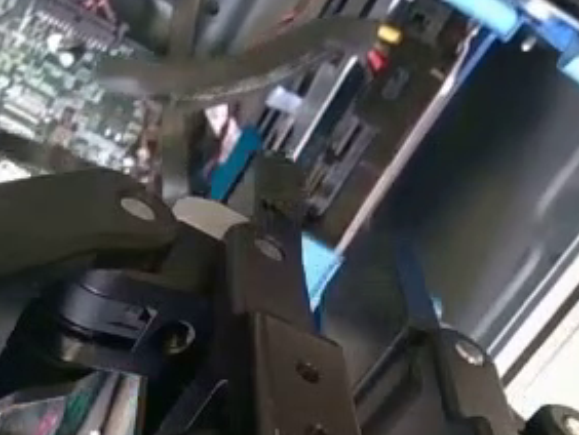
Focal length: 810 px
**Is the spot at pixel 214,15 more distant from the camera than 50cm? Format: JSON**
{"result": false}

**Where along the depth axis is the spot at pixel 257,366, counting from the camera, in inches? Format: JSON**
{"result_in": 3}

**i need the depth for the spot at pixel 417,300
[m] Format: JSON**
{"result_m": 0.13}

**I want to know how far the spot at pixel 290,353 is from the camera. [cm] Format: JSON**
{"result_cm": 9}

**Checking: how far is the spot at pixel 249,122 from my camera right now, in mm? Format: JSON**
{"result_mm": 265}

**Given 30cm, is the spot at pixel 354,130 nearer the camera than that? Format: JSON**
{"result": true}

